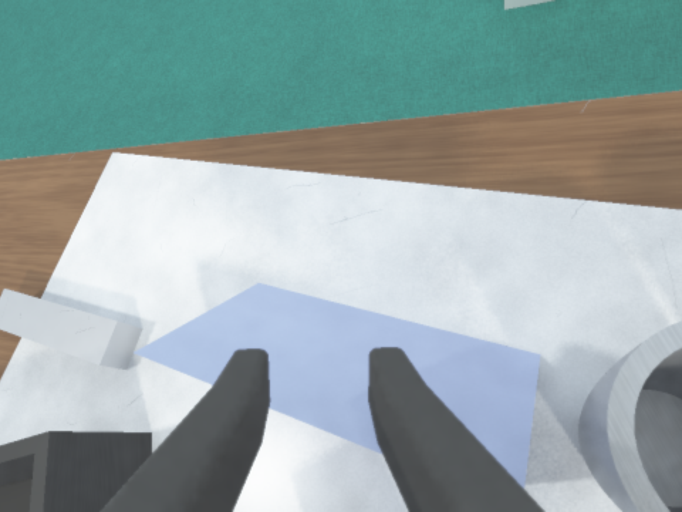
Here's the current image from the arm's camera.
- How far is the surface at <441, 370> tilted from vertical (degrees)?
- 38°
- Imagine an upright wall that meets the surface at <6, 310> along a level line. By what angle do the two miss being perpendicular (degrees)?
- 0°
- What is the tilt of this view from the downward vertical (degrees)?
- 28°
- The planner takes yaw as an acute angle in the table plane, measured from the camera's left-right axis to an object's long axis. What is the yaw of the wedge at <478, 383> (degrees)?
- 18°
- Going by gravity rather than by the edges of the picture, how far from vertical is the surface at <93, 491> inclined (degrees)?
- 0°
